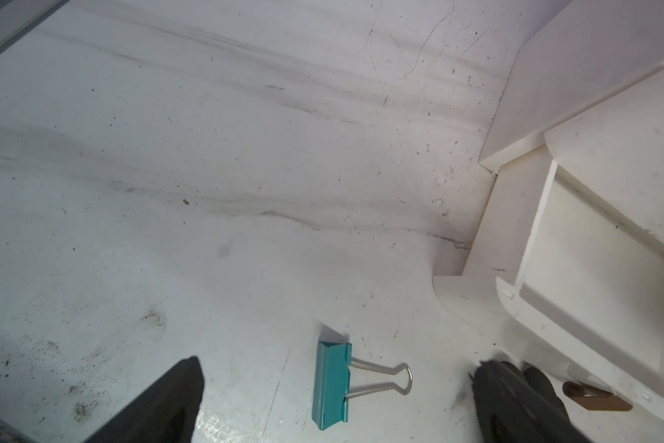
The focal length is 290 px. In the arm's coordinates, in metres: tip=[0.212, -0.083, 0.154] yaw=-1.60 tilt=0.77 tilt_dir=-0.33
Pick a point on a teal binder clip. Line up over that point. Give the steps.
Teal binder clip: at (333, 394)
Spot straight below the gripper: (294, 329)
Error right in the image ≈ 0.028 m
Error up in the image ≈ -0.042 m
Image right, in the arm's axes = (cos(yaw), sin(yaw)) = (cos(-1.60), sin(-1.60)) = (-0.029, -1.000)
Image up, in the arm's axes = (-sin(yaw), cos(yaw)) = (1.000, -0.029)
Move = error right × image right + error up × image up = 0.028 × (-0.029, -1.000) + (-0.042) × (1.000, -0.029) = (-0.043, -0.027) m
Goal = tip + move = (0.212, -0.083) + (-0.043, -0.027) = (0.169, -0.110) m
Length of the move = √((-0.043)² + (-0.027)²) = 0.051 m
Lined up before moving (within 0.02 m)? 0.051 ≥ 0.02, so no
